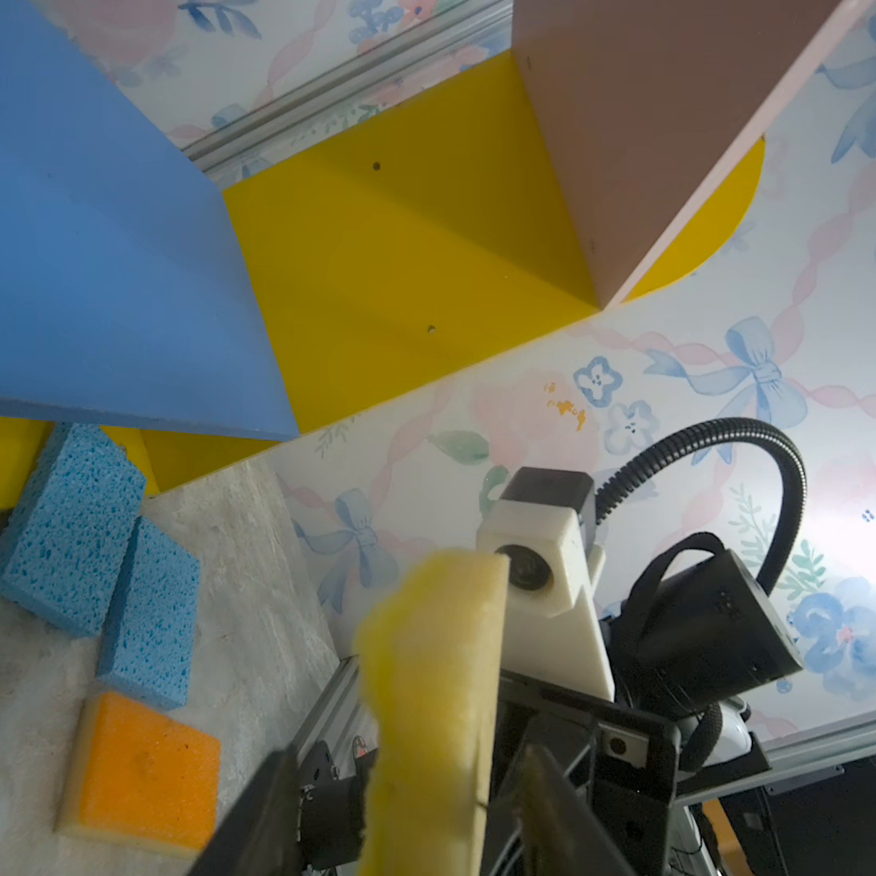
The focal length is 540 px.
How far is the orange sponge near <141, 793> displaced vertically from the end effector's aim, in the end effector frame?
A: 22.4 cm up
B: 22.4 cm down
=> B
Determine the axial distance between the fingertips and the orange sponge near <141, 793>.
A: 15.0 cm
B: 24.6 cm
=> A
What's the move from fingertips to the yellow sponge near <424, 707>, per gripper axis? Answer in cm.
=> 0.3 cm to the right / 1.7 cm up / 0.0 cm back
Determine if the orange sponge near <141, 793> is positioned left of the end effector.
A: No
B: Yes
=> B
